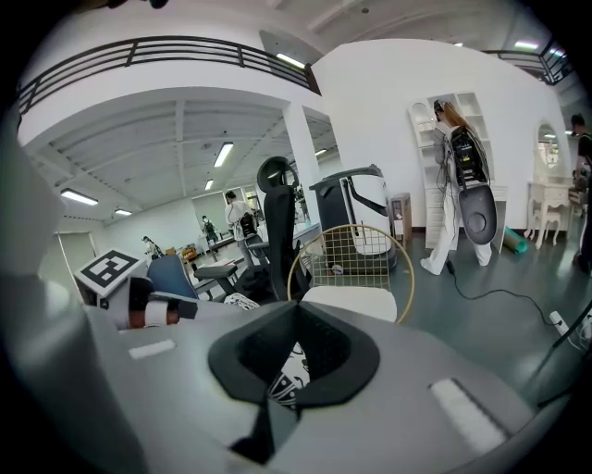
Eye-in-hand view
Can you tell how far the spot at (x=387, y=229) is from the camera? I need it in feet. Tell me briefly.
Around 3.9 feet.

How far back is the spot at (x=331, y=251) relative to the spot at (x=336, y=193), as seen by the camera? I need it in feet. Tell me briefly.
0.8 feet farther.

Distance of the spot at (x=412, y=230) from the lens? I need it in feet. Tell me briefly.
6.0 feet, roughly.

What's the range from the camera to the spot at (x=411, y=198)? I need it in feet. Tell me briefly.
Close to 5.5 feet.

The spot at (x=353, y=151) or the spot at (x=306, y=284): which one is farther away from the camera? Tell me briefly.
The farther one is the spot at (x=353, y=151).

Checking: how far is the spot at (x=387, y=229) from the spot at (x=306, y=284)? I need it in feet. Tell me briefly.
Around 3.1 feet, point to point.

Measure how far the spot at (x=412, y=230) and the spot at (x=331, y=251) are from each other. I need it in feet. Tell me briefly.
About 4.8 feet apart.

